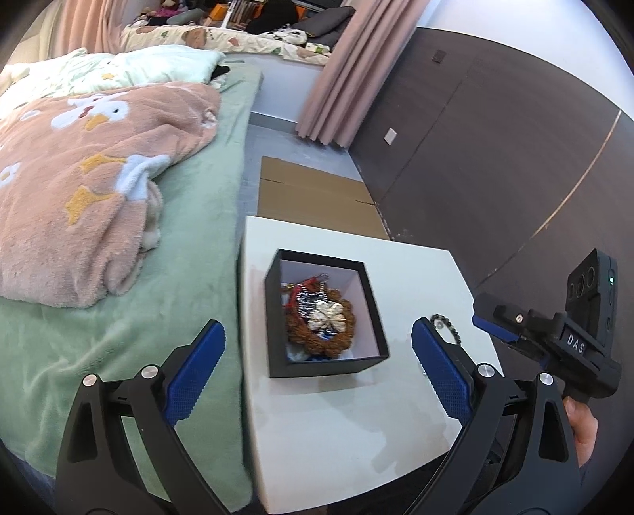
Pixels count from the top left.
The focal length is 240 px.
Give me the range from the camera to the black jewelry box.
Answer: 26.4 cm
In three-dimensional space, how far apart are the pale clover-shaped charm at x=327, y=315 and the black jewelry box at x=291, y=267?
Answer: 6.5 cm
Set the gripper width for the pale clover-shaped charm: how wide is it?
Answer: 3.6 cm
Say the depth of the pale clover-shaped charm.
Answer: 24.7 cm
